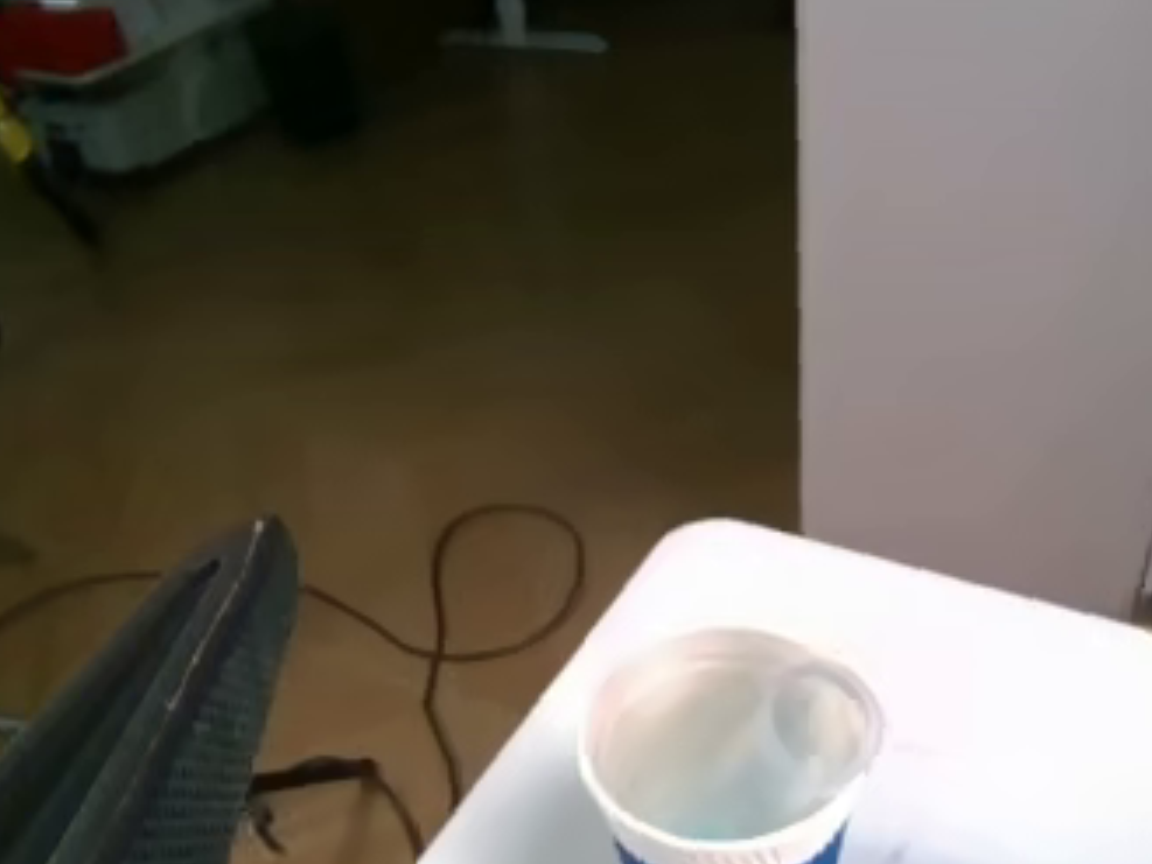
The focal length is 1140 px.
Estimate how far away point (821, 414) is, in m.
1.13
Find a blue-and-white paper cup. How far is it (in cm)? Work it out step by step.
Position in the image: (730, 743)
Edge pixels: (583, 753), (842, 839)
Span in pixels = sqrt((842 - 583)**2 + (839 - 753)**2) = 273 px
Actual span ~ 7.0 cm
Depth = focal length * actual span / span in pixels = 1140 * 7.0 / 273 = 29.2 cm
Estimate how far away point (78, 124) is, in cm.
280.3
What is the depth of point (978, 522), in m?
1.23
